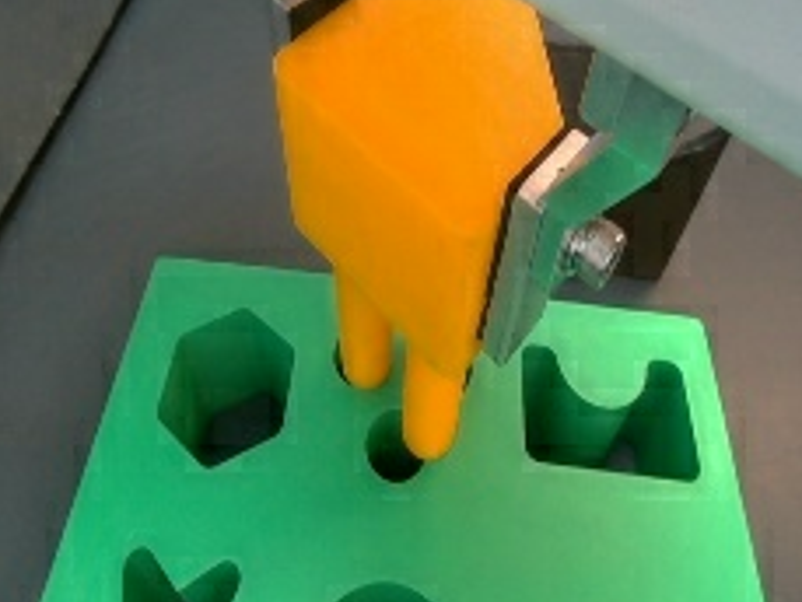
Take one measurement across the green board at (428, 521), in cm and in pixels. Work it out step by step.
Real span ≈ 23.0 cm
Opposite edges: (71, 521), (744, 521)
Span in the image = 744 - 71 = 673 px
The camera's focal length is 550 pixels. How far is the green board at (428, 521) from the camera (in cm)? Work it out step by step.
Depth = focal length × real span / span in the image = 550 × 23.0 / 673 = 18.8 cm
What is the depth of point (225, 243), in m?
0.31
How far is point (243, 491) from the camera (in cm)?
19.2
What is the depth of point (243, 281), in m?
0.23
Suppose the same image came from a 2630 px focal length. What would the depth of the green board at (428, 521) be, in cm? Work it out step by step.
Depth = focal length × real span / span in the image = 2630 × 23.0 / 673 = 89.9 cm
